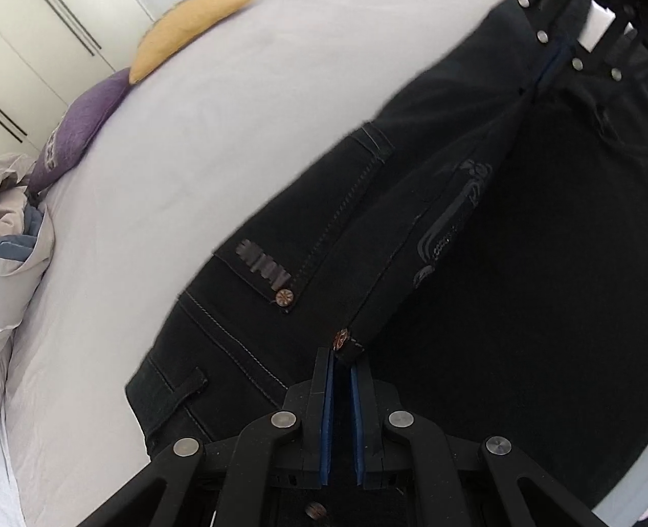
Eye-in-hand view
Give me the range from the camera to point x=591, y=375.
Options: 51.2 cm | 23.7 cm | 10.9 cm | 5.1 cm
10.9 cm
Camera-to-point x=123, y=412 range?
Options: 43.4 cm | 13.0 cm | 23.7 cm
23.7 cm
How far into the scene is point x=100, y=256, counting from the camera?
Options: 36.1 cm | 16.7 cm | 7.7 cm | 3.6 cm
36.1 cm
Would you say point x=105, y=465 sits under 50 cm away from the camera?
Options: No | Yes
Yes
Is the distance from the camera to point x=313, y=137 smaller than the distance from the camera to point x=580, y=400?
Options: No | Yes
No
